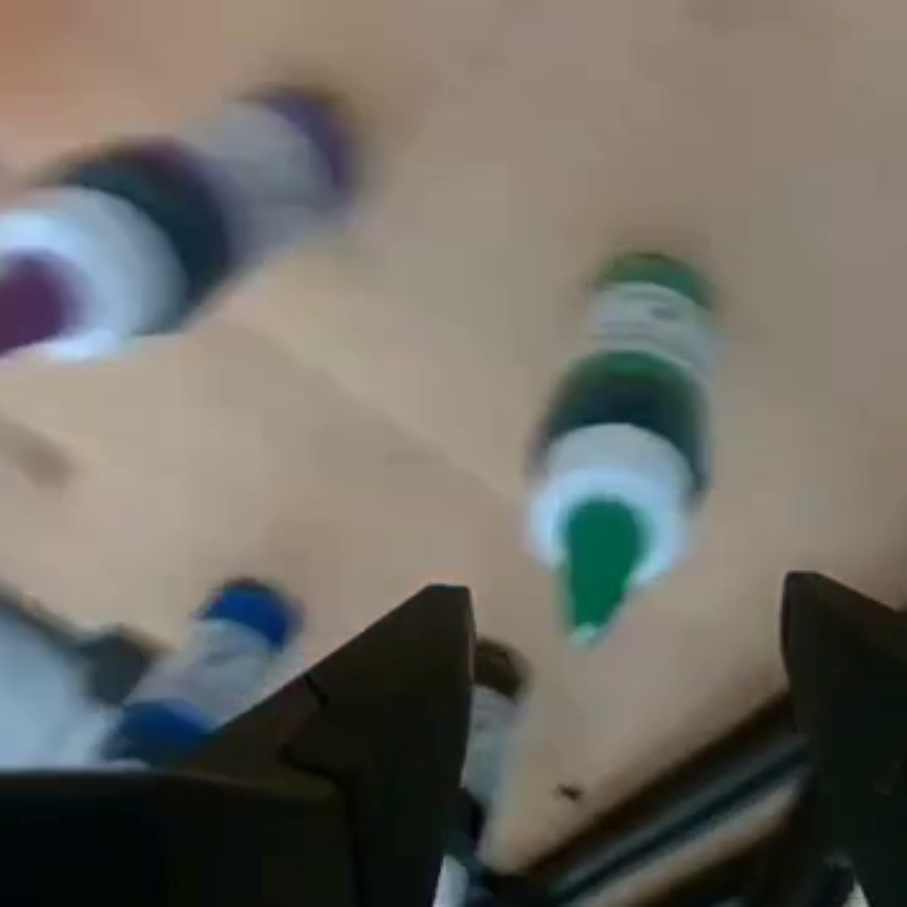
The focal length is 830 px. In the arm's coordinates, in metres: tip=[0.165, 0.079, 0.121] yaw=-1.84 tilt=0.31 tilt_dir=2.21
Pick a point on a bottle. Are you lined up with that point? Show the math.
Bottle: pixel (617, 457)
Where the gripper would land: (687, 268)
Gap right in the image: about -0.008 m
Gap up in the image: about -0.005 m
Image right, in the arm's axes = (cos(yaw), sin(yaw)) = (cos(-1.84), sin(-1.84)) = (-0.266, -0.964)
Image up, in the arm's axes = (-sin(yaw), cos(yaw)) = (0.964, -0.266)
Move = gap right * image right + gap up * image up = -0.008 * (-0.266, -0.964) + (-0.005) * (0.964, -0.266) = (-0.003, 0.009) m
New position = tip + move = (0.165, 0.079) + (-0.003, 0.009) = (0.162, 0.088) m
Distance to move = sqrt((-0.003)^2 + 0.009^2) = 0.009 m
Lined up (within 0.02 m)? 0.009 < 0.02, so yes
